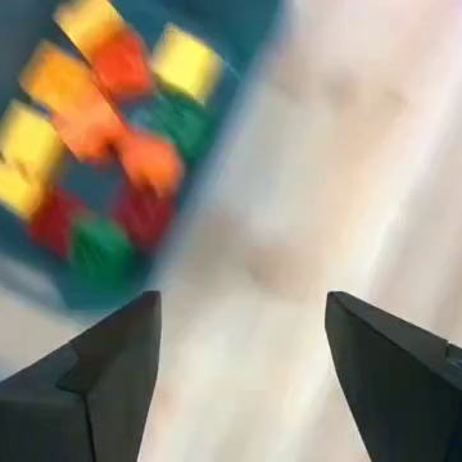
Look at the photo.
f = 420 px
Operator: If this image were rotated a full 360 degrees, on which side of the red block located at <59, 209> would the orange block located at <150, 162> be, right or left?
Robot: right
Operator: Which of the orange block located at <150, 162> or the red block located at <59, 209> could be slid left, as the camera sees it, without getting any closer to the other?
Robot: the red block
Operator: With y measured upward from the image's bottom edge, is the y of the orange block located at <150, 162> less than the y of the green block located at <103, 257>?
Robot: no
